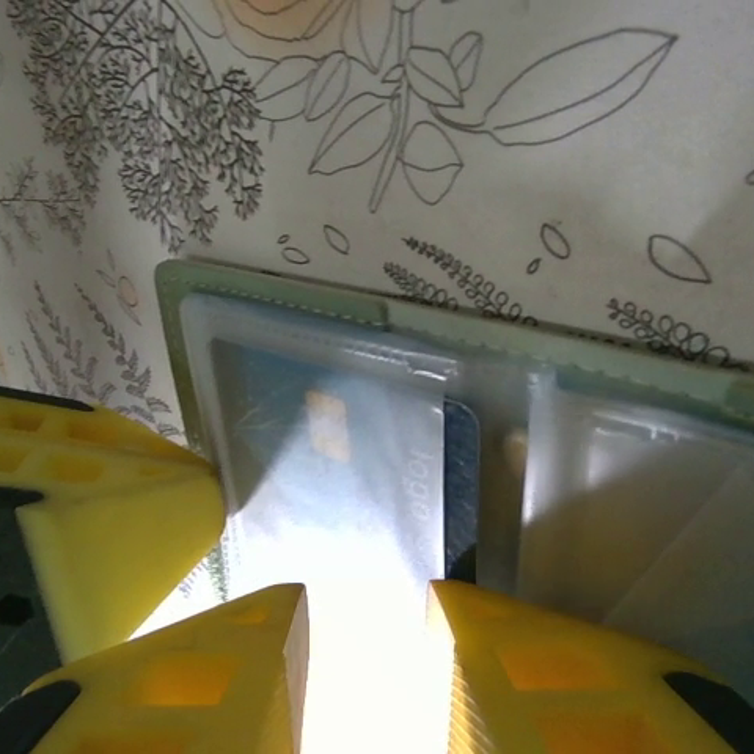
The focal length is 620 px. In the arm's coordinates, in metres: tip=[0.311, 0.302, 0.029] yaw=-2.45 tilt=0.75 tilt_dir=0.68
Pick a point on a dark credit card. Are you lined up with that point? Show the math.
Dark credit card: pixel (461, 511)
Going straight down, the gripper lands at: (408, 576)
Offset right in the image ≈ 0.010 m
Offset up in the image ≈ 0.018 m
Image right, in the arm's axes = (cos(yaw), sin(yaw)) = (cos(-2.45), sin(-2.45)) = (-0.770, -0.638)
Image up, in the arm's axes = (-sin(yaw), cos(yaw)) = (0.638, -0.770)
Move = offset right × image right + offset up × image up = 0.010 × (-0.770, -0.638) + 0.018 × (0.638, -0.770) = (0.004, -0.020) m
Goal = tip + move = (0.311, 0.302) + (0.004, -0.020) = (0.315, 0.282) m
Distance to move = √(0.004² + (-0.020)²) = 0.02040 m
Lined up (within 0.02 m)? 0.02040 ≥ 0.02, so no
